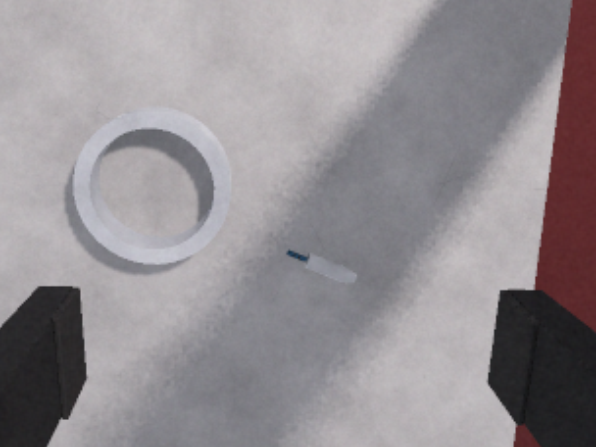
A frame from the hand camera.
For this image, determine the depth of pixel [487, 346].
Answer:
The distance from the camera to pixel [487, 346] is 42.1 centimetres.
What is the depth value of the plug located at [326, 267]?
Answer:
From the viewpoint of this photo, the plug located at [326, 267] is 38.2 centimetres away.
Quick one: depth of pixel [144, 246]?
Answer:
From the look of it, pixel [144, 246] is 35.5 centimetres from the camera.
camera to pixel [271, 61] distance pls
Answer:
From the look of it, pixel [271, 61] is 34.8 centimetres from the camera.
the depth at pixel [428, 22]?
Answer:
The camera is separated from pixel [428, 22] by 35.0 centimetres.
Which would the camera see as farther away: pixel [8, 114] or pixel [412, 440]?
Answer:
For pixel [8, 114] versus pixel [412, 440], the deeper object is pixel [412, 440].
What distance is pixel [257, 342] from the camera at?
Answer:
The image puts pixel [257, 342] at a depth of 40.5 centimetres.
how far is pixel [8, 114] from the plug located at [326, 267] in real life
Answer:
Going straight from the plug located at [326, 267] to pixel [8, 114] covers 22.5 centimetres.
